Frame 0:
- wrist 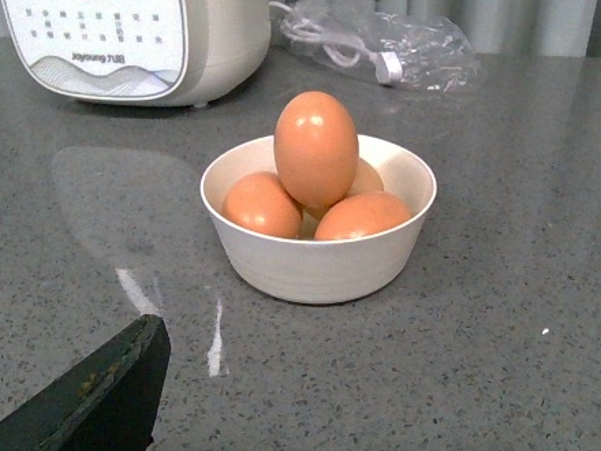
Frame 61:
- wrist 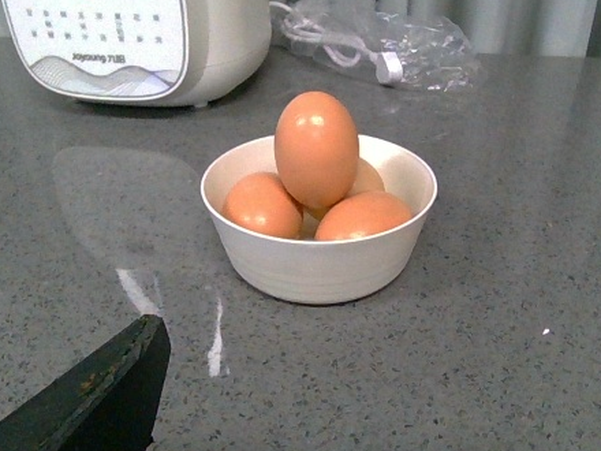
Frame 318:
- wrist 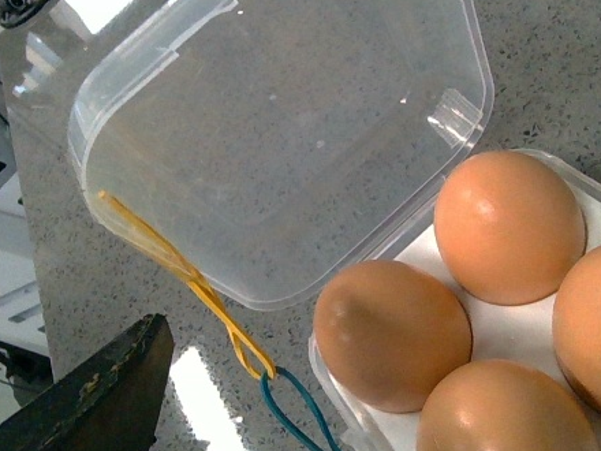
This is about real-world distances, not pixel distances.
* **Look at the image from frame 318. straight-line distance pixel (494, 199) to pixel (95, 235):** 28.8 cm
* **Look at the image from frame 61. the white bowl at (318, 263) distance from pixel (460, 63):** 38.0 cm
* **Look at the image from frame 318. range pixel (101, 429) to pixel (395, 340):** 8.7 cm
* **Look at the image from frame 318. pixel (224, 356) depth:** 26.9 cm
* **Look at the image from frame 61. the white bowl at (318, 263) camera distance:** 24.0 cm
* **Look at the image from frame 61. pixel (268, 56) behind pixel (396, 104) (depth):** 14.3 cm
